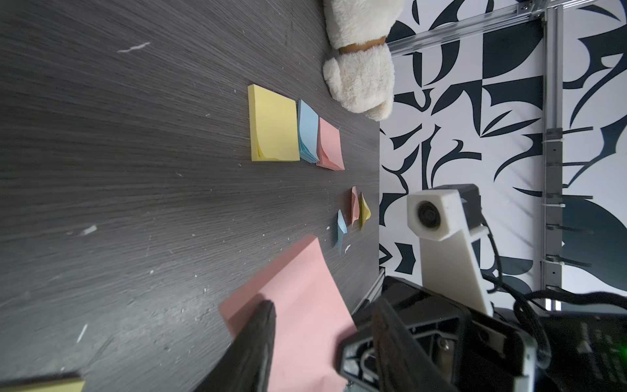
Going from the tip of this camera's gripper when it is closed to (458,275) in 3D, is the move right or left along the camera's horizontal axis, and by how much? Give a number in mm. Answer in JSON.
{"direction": "right", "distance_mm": 98}

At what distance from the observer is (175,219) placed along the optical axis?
0.563 feet

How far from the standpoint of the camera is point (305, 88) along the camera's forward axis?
0.333 meters

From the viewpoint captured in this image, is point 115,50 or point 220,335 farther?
point 220,335

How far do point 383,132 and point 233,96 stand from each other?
0.678 m

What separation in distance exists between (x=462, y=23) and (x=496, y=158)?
396 mm

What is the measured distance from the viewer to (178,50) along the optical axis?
0.562 feet

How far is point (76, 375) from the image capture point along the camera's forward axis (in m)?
0.126

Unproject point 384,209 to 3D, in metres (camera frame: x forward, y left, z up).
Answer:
(0.804, -0.240, -0.072)

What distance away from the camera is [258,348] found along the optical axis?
73mm

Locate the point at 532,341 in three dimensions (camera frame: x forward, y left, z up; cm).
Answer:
(12.1, -11.8, -8.0)

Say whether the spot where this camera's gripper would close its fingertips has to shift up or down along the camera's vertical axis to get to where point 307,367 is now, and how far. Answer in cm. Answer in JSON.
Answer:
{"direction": "down", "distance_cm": 3.1}

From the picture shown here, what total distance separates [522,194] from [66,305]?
87.4cm

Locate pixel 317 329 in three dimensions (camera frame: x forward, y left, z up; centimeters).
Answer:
(10.9, 0.1, -6.6)

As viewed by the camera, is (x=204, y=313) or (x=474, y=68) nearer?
(x=204, y=313)

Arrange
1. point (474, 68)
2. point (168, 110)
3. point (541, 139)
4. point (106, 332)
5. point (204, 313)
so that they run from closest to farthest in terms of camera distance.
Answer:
point (106, 332) < point (168, 110) < point (204, 313) < point (541, 139) < point (474, 68)

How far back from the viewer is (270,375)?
0.300ft

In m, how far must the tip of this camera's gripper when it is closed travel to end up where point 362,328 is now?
0.049

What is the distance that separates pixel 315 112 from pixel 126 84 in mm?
255

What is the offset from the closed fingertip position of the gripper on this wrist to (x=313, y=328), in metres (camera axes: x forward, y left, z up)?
(0.012, 0.003, -0.014)

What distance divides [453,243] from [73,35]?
0.854 feet

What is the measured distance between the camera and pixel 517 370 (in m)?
0.120

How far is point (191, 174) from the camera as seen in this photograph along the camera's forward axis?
183 millimetres

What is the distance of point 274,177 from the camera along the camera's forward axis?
0.901ft

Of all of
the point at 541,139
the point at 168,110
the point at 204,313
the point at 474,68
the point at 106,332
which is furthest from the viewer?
the point at 474,68

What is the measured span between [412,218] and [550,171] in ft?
2.231
